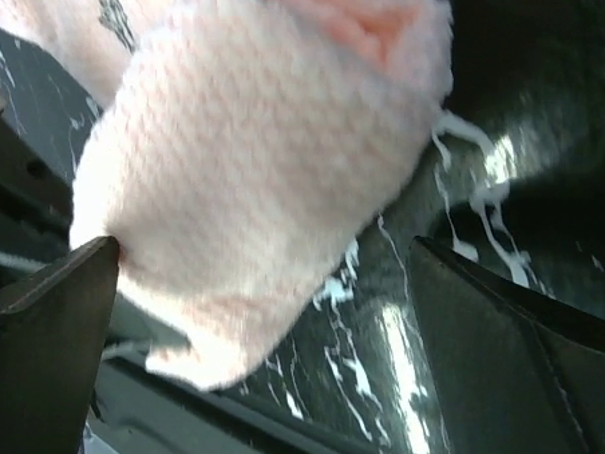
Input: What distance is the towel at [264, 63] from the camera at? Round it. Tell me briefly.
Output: About 12 cm from the camera.
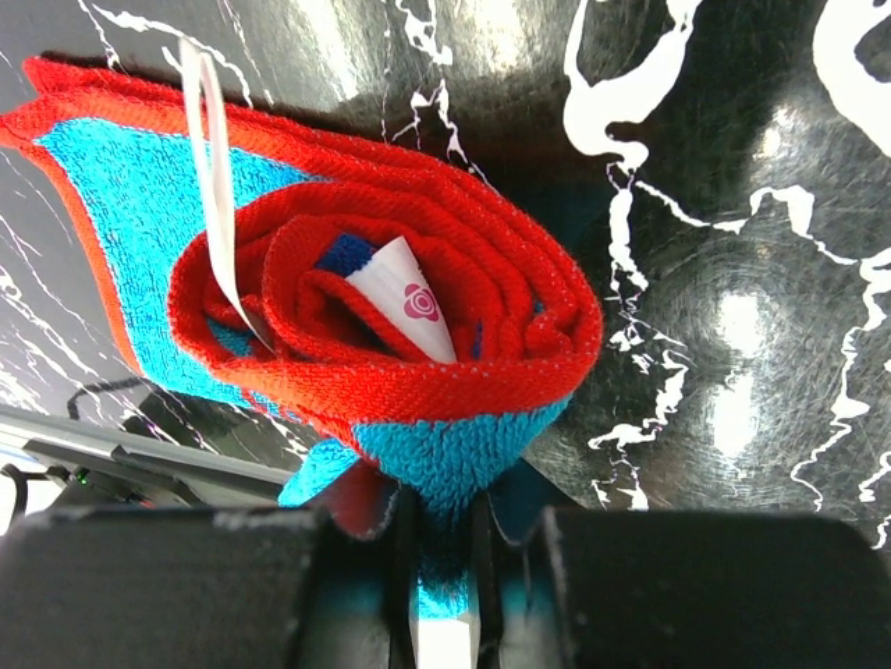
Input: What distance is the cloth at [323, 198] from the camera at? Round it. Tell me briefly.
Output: About 12 cm from the camera.
